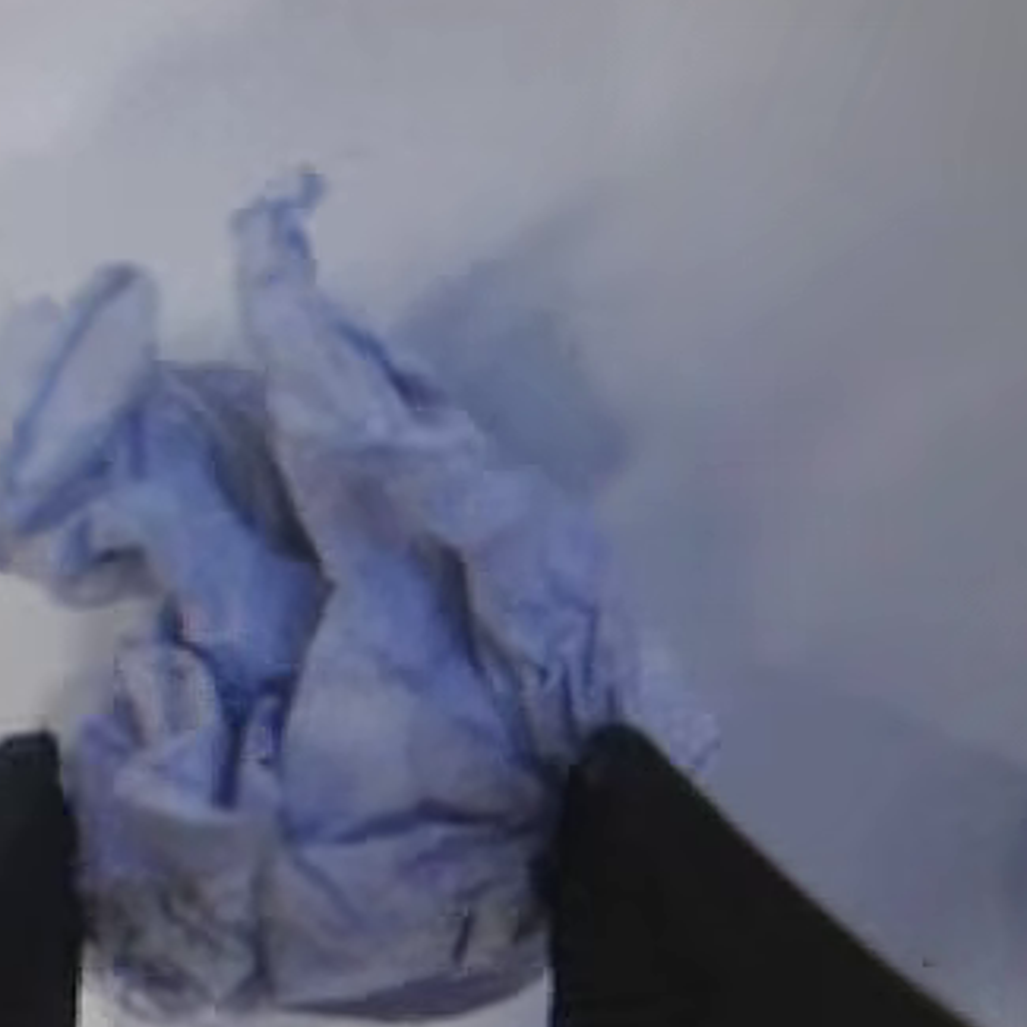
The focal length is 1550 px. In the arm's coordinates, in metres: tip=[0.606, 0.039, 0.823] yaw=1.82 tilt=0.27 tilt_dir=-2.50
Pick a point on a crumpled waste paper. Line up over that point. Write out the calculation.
Crumpled waste paper: pixel (314, 699)
Going straight down, the gripper lands at: (306, 777)
Gap right in the image: about 0.001 m
Gap up in the image: about 0.009 m
Image right, in the arm's axes = (cos(yaw), sin(yaw)) = (cos(1.82), sin(1.82)) = (-0.247, 0.969)
Image up, in the arm's axes = (-sin(yaw), cos(yaw)) = (-0.969, -0.247)
Move = gap right * image right + gap up * image up = 0.001 * (-0.247, 0.969) + 0.009 * (-0.969, -0.247) = (-0.009, -0.001) m
New position = tip + move = (0.606, 0.039) + (-0.009, -0.001) = (0.597, 0.038) m
Length of the move = sqrt((-0.009)^2 + (-0.001)^2) = 0.009 m
Already lined up (within 0.02 m)? 0.009 < 0.02, so yes
